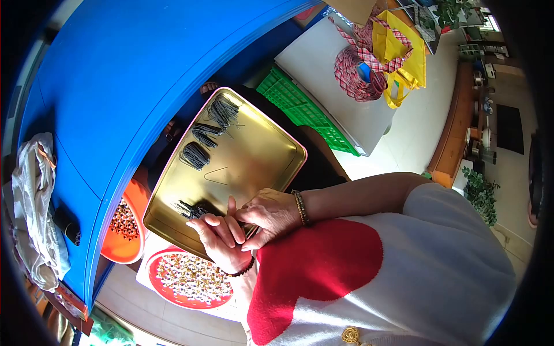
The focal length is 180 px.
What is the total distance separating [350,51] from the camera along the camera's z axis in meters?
0.42

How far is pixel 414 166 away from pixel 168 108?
179.0cm

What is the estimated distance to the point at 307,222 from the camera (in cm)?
25.9

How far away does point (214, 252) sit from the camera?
23.2 centimetres

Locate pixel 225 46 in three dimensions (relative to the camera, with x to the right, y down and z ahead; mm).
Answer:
(-74, -202, 222)

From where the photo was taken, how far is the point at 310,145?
0.46 meters

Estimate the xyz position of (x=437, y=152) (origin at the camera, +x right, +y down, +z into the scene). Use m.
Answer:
(1.859, -0.242, 1.332)

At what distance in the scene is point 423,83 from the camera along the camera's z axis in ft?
1.41

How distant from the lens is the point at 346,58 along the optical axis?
1.388 feet

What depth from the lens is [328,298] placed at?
0.13 metres

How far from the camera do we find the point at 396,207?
20.9 centimetres

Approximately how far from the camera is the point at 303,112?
677 millimetres

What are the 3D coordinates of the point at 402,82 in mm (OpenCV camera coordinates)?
(547, -386, 517)
